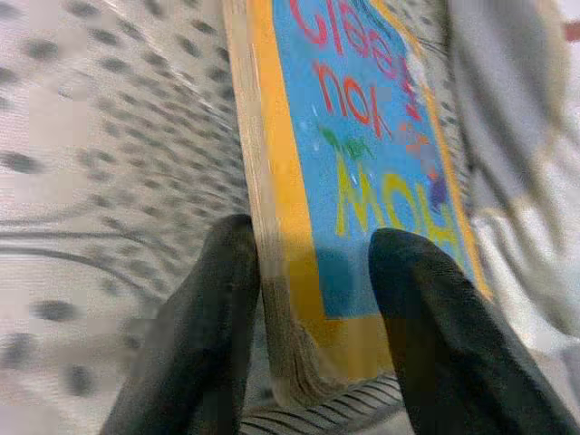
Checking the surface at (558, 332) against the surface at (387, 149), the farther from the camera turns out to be the surface at (558, 332).
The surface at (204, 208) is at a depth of 10.9 cm.
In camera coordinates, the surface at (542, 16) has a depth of 22.5 cm.
